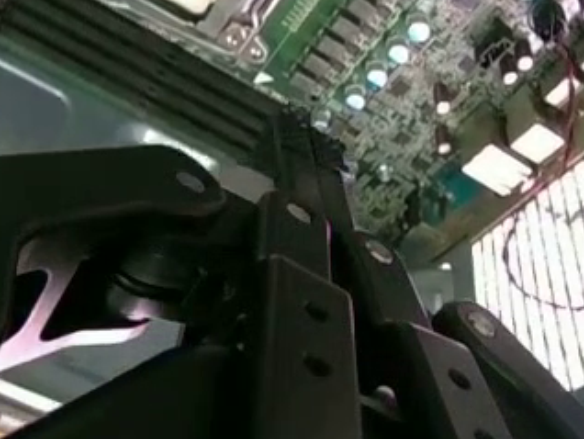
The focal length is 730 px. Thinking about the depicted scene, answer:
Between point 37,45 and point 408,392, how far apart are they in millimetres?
265

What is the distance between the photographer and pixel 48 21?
0.295 meters

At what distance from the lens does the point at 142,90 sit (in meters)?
0.319

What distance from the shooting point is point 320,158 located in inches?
5.96

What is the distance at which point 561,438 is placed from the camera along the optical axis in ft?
0.339

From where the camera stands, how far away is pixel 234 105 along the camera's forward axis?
321 millimetres

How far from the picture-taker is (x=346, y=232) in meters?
0.130

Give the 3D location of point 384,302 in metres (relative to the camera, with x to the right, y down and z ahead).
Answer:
(0.014, 0.013, 0.113)

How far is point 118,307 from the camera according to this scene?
0.351 ft

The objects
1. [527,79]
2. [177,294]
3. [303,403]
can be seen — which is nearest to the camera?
[303,403]

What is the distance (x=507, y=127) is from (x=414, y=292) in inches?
7.60

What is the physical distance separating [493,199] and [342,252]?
204 millimetres

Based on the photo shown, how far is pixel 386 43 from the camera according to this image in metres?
0.289

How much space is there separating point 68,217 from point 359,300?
0.153 ft

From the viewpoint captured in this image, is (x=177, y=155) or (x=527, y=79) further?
(x=527, y=79)

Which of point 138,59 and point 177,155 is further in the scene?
point 138,59

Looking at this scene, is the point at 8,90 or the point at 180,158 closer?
the point at 180,158

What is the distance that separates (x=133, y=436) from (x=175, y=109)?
0.267 metres

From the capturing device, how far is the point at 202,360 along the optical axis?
86 mm

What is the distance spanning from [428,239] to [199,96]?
12.1cm

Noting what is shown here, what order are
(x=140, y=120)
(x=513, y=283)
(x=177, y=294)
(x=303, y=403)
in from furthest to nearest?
(x=140, y=120)
(x=513, y=283)
(x=177, y=294)
(x=303, y=403)

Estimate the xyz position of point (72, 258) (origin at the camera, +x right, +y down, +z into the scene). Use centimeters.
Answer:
(-3.0, 0.5, 9.6)

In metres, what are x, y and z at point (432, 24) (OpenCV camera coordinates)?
(0.054, -0.075, 0.285)
